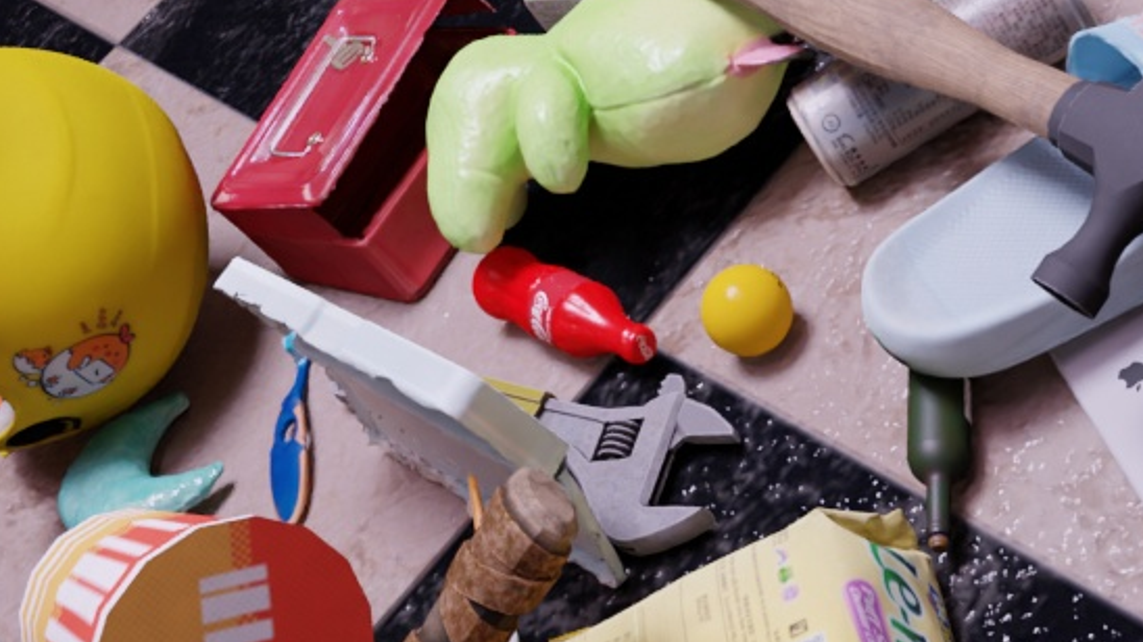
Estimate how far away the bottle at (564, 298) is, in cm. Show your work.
Opposite edges: (473, 273), (656, 354)
Actual size across the line of sight ~ 9.4 cm
Size in pixels = sqrt((656 - 473)**2 + (354 - 273)**2) = 200 px
Focal length ~ 1910 px
Depth = focal length * actual size / size in pixels = 1910 * 9.4 / 200 = 89.8 cm
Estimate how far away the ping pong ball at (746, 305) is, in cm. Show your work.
Opposite edges: (746, 263), (746, 359)
Actual size across the line of sight ~ 4.1 cm
Size in pixels = 359 - 263 = 96 px
Depth = focal length * actual size / size in pixels = 1910 * 4.1 / 96 = 81.6 cm
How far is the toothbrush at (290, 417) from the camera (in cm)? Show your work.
Opposite edges: (292, 333), (290, 522)
Actual size across the line of sight ~ 9.6 cm
Size in pixels = sqrt((292 - 290)**2 + (522 - 333)**2) = 189 px
Depth = focal length * actual size / size in pixels = 1910 * 9.6 / 189 = 97.0 cm
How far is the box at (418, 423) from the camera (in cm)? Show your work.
Opposite edges: (215, 287), (606, 537)
Actual size across the line of sight ~ 19.8 cm
Size in pixels = sqrt((606 - 215)**2 + (537 - 287)**2) = 464 px
Depth = focal length * actual size / size in pixels = 1910 * 19.8 / 464 = 81.5 cm
